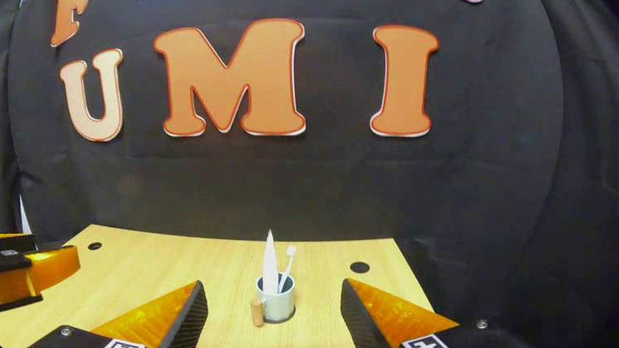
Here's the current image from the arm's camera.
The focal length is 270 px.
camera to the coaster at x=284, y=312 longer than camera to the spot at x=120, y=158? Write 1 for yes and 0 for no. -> 0
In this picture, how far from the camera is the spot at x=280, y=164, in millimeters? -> 700 millimeters
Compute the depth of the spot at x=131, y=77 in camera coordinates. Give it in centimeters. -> 56.0 centimeters
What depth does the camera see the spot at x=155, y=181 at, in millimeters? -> 702 millimeters
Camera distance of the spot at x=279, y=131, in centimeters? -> 66.0 centimeters
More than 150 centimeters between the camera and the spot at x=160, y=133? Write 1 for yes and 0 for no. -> 0
